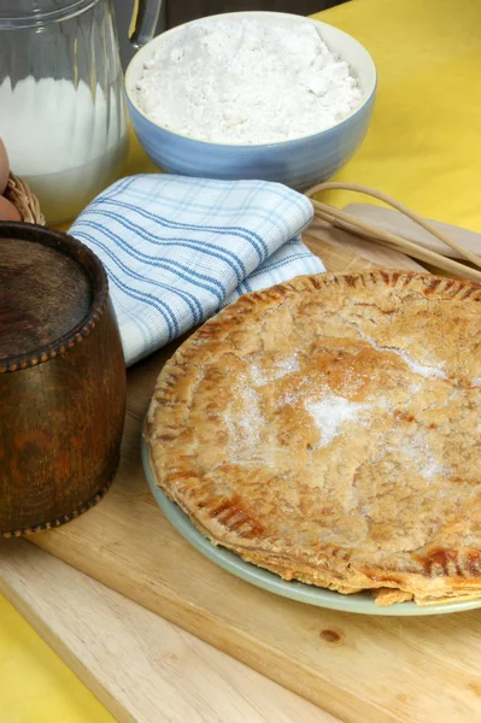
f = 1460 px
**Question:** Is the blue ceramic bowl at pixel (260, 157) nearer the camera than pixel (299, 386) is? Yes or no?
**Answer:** no

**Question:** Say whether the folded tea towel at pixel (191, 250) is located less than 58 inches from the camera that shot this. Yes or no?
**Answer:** yes

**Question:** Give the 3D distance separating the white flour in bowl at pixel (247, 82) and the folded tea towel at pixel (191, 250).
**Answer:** 17.9 centimeters

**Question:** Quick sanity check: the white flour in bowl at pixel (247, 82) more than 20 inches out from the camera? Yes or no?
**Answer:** yes

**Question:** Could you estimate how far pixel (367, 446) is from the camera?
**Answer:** 94.8 centimeters

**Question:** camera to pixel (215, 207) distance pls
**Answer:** 114.4 centimeters

